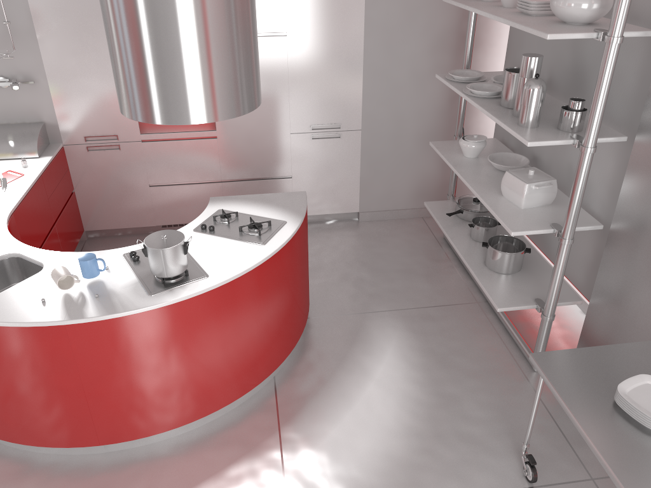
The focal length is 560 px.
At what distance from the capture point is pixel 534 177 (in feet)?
10.8

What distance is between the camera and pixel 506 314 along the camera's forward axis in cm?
383

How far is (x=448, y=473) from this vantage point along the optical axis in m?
2.81

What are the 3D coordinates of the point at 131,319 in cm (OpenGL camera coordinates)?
(-87, -34, -254)

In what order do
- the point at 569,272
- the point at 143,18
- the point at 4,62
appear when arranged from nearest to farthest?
the point at 143,18, the point at 569,272, the point at 4,62

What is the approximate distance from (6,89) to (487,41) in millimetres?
3730

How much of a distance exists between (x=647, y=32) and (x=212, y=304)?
2.40 m

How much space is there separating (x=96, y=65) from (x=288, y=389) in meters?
2.79

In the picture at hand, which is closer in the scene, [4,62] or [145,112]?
[145,112]

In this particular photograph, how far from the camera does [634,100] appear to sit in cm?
286

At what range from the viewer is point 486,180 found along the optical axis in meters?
3.66

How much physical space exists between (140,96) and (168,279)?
0.87 metres

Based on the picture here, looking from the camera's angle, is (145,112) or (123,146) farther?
(123,146)

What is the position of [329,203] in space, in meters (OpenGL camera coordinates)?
(0.04, 0.37, -5.05)

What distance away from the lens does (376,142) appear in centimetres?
482

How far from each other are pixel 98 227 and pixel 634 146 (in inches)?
160

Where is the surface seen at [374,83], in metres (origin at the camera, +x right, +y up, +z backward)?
(0.40, 1.30, -4.57)

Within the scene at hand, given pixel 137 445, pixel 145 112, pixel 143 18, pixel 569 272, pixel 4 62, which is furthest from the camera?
pixel 4 62

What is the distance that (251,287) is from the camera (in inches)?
114

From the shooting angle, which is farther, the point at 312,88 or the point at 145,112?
the point at 312,88

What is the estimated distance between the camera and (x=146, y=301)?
8.46 feet

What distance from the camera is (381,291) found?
13.7ft

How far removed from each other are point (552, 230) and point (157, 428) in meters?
2.34
